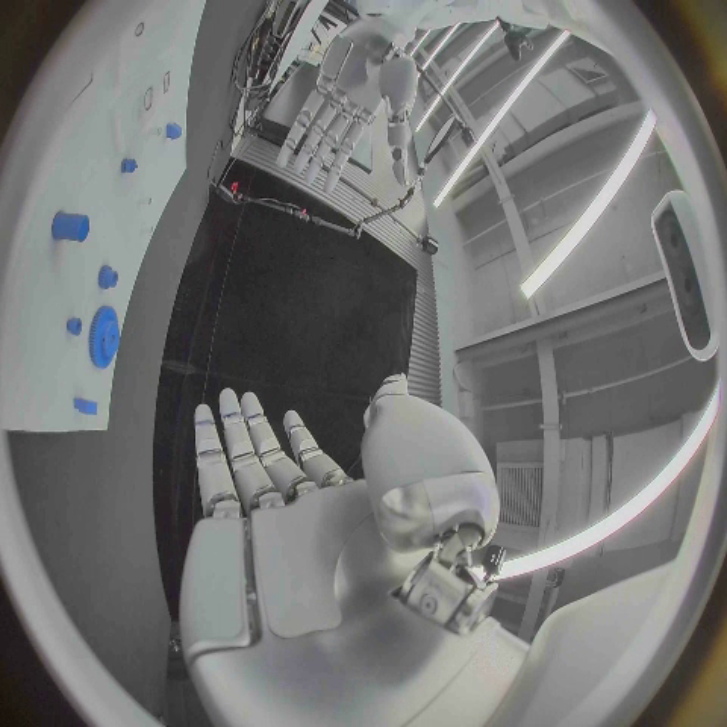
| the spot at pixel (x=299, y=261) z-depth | 92.3 centimetres. |
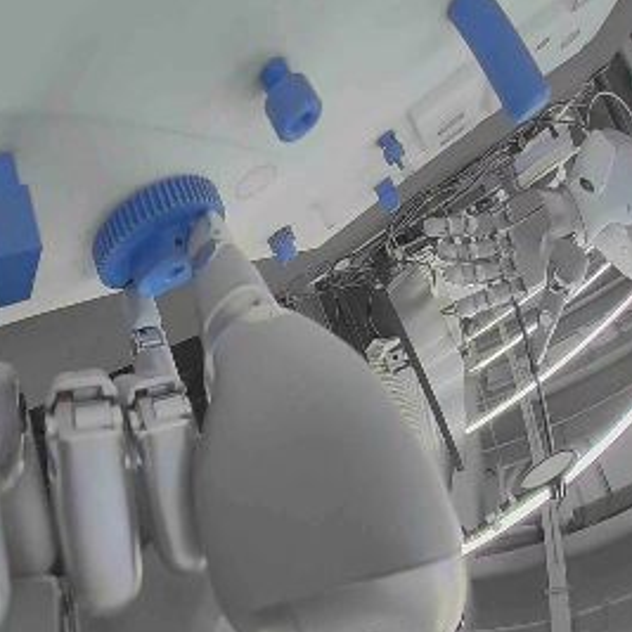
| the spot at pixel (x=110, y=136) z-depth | 7.0 centimetres. |
